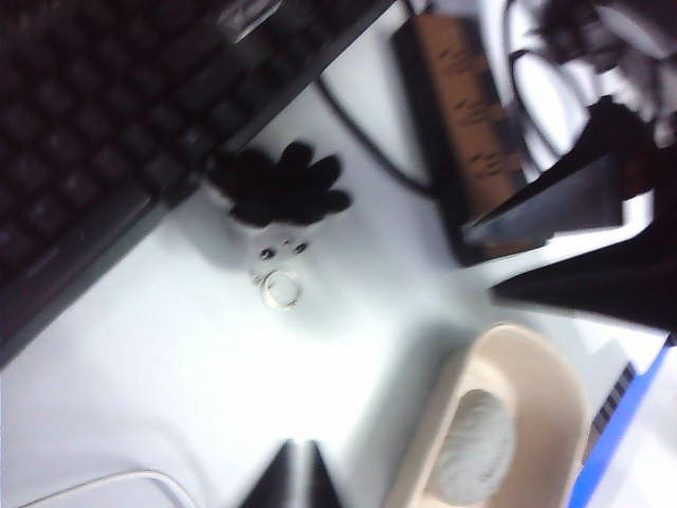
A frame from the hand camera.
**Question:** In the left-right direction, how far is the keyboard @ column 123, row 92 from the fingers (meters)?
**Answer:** 0.105 m left.

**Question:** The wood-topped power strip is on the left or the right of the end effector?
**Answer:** That's right.

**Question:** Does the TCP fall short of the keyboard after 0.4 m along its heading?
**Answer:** Nope

